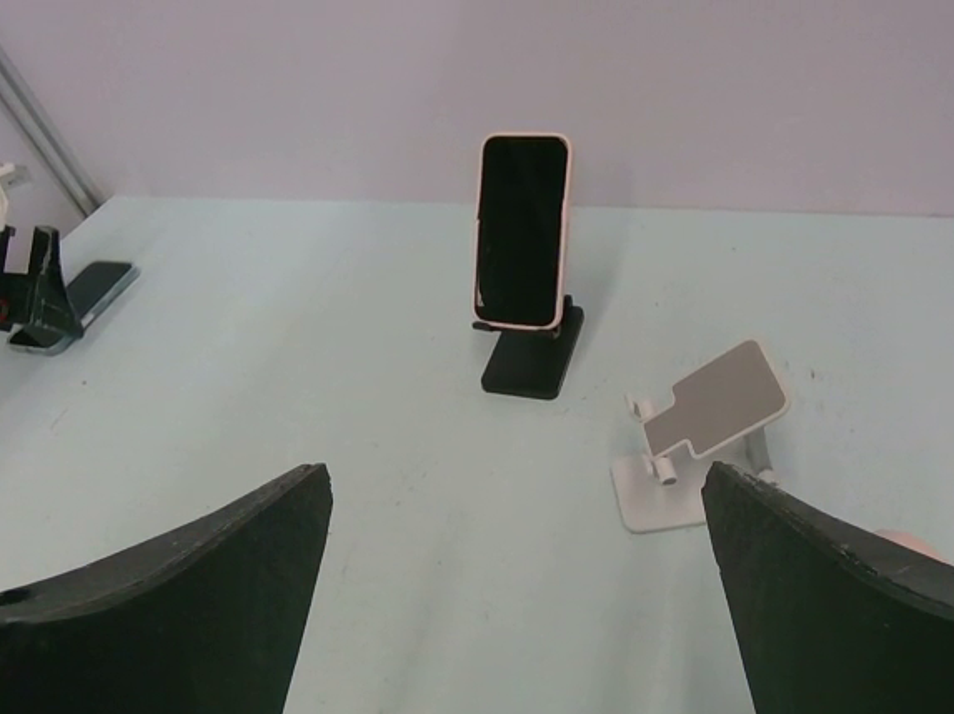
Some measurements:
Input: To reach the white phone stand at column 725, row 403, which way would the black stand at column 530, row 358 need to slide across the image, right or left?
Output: right
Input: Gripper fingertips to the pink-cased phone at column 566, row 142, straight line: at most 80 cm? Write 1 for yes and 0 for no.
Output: 1
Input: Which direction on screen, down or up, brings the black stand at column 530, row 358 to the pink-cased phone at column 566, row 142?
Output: up
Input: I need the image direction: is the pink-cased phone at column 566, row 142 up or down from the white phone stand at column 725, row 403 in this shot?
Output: up
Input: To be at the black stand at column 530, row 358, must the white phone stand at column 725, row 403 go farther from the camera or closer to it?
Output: farther
